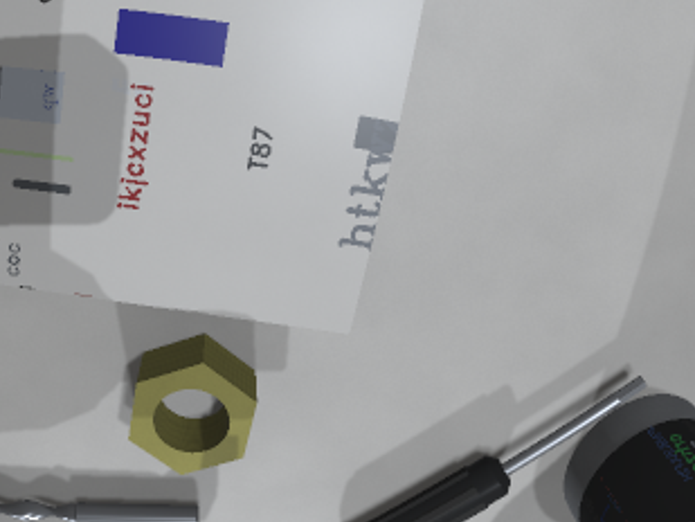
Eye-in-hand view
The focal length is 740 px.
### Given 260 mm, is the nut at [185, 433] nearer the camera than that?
yes

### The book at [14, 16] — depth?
Looks like 151 mm.

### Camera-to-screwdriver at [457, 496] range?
I'd estimate 218 mm.

